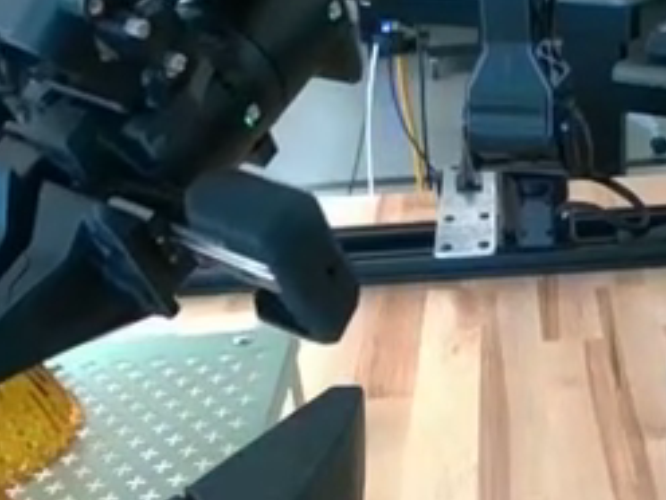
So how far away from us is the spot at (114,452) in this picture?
35.3 cm

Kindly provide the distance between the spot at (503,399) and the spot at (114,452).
28.3 cm

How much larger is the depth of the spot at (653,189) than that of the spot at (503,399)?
21.6 cm

